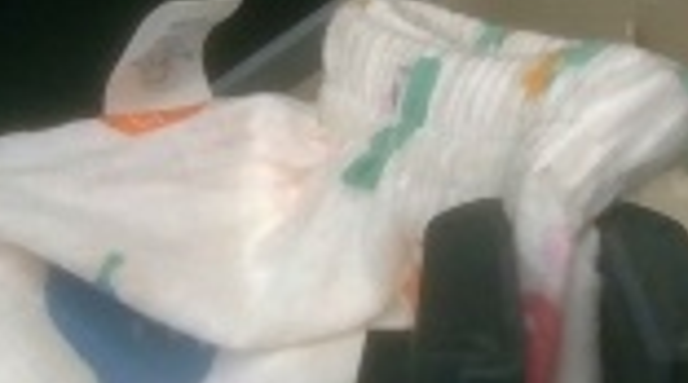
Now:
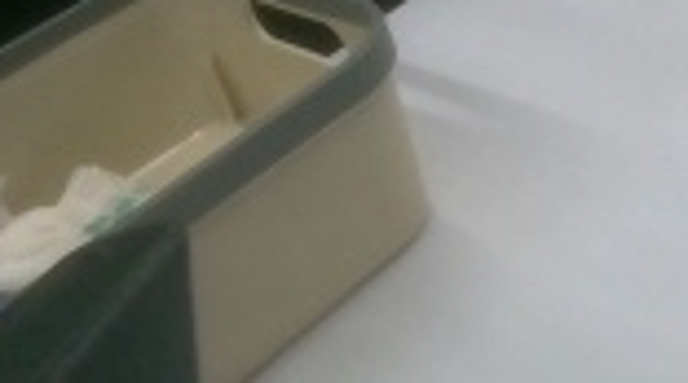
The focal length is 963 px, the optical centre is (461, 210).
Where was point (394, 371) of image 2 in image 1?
out of view
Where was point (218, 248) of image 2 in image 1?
out of view
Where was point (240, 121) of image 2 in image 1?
hidden
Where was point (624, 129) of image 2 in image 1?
out of view
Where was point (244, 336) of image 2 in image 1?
out of view
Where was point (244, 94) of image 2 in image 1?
hidden
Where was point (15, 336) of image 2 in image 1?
on the gripper
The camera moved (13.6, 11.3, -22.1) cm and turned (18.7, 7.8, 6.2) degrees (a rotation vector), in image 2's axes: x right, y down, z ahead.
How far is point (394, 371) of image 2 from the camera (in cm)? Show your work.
Match in image 1: out of view, so can't triangulate
Estimated depth ≈ 33.7 cm
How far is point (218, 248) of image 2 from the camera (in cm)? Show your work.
Match in image 1: out of view, so can't triangulate
Estimated depth ≈ 32.0 cm
